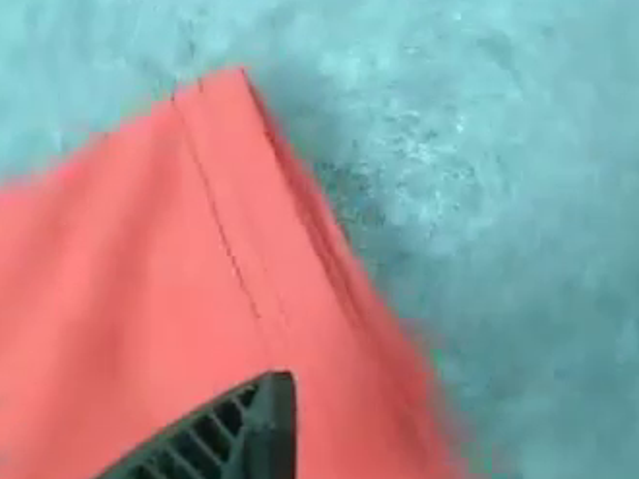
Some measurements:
**What's the spatial distance between the red cloth seen at (8, 373) and the spot at (328, 134)?**
about 9.6 centimetres

**How far is the red cloth seen at (8, 373) from where the picture was taken?**
about 20.3 centimetres

**Determine the distance from the spot at (541, 249) to the spot at (599, 241).**
about 1.6 centimetres

